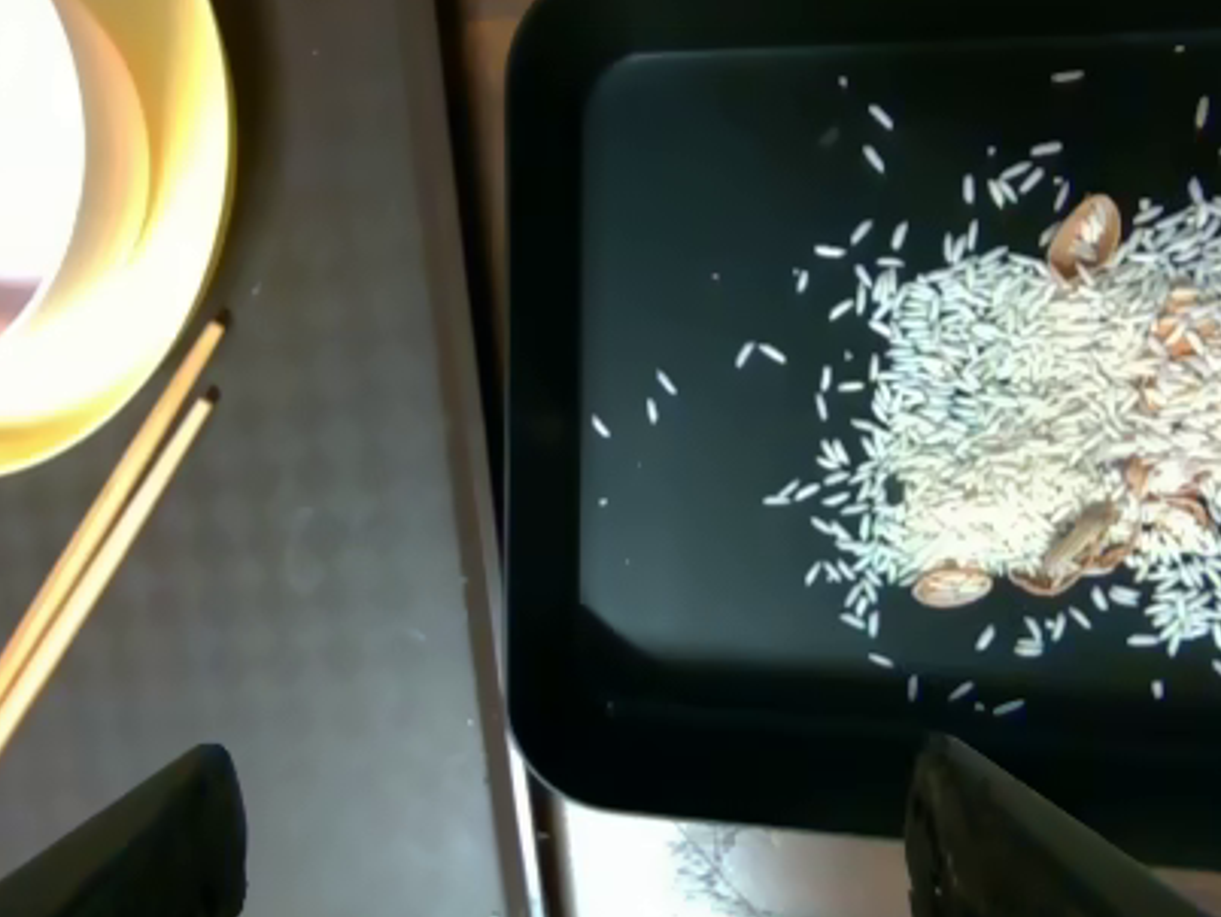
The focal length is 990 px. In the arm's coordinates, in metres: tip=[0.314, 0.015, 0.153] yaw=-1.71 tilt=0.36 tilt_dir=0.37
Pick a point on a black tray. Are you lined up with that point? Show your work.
Black tray: at (687, 532)
Where the gripper would land: (673, 533)
Offset right in the picture ≈ 0.004 m
Offset up in the picture ≈ 0.000 m
Picture right, in the arm's axes = (cos(yaw), sin(yaw)) = (cos(-1.71), sin(-1.71)) = (-0.139, -0.990)
Picture up, in the arm's axes = (-sin(yaw), cos(yaw)) = (0.990, -0.139)
Move = offset right · picture right + offset up · picture up = 0.004 · (-0.139, -0.990) + 0.000 · (0.990, -0.139) = (-0.001, -0.004) m
New position = tip + move = (0.314, 0.015) + (-0.001, -0.004) = (0.313, 0.011) m
Length of the move = √((-0.001)² + (-0.004)²) = 0.004 m
Lined up (within 0.02 m)? 0.004 < 0.02, so yes
